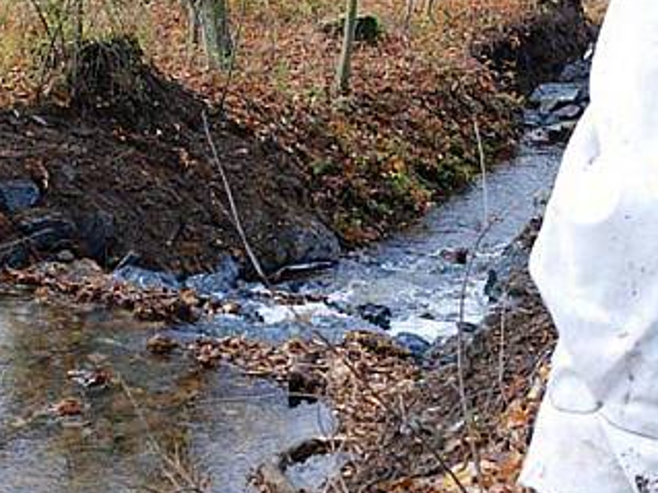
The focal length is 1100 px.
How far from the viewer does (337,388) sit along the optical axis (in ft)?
24.0

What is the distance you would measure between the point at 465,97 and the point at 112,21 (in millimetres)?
6684

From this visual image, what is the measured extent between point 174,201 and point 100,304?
256 cm

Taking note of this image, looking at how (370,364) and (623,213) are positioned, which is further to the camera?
(370,364)

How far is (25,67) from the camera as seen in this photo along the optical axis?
39.4 feet

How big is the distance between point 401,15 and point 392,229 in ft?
29.8

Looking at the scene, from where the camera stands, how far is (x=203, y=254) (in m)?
10.9

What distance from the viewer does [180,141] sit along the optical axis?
39.8 feet

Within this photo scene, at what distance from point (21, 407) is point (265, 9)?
510 inches

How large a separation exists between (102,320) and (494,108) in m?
10.8

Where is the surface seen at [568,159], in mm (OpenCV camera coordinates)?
(555, -199, 2593)

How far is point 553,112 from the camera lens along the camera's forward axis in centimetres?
1957

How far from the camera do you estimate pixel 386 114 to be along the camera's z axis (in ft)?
49.4

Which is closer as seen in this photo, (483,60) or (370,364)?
(370,364)

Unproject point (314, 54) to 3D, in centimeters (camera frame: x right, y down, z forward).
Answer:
(-22, -282, 1650)

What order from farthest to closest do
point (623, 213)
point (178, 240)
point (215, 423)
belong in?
point (178, 240) > point (215, 423) > point (623, 213)

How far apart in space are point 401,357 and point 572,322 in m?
5.71

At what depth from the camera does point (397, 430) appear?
18.3ft

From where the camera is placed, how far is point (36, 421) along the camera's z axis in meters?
6.70

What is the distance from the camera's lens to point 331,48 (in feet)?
56.2

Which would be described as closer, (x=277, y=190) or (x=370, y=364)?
(x=370, y=364)

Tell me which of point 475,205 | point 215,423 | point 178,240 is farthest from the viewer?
point 475,205

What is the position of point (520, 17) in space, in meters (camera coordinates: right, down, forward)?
(3.81, -4.54, 22.37)
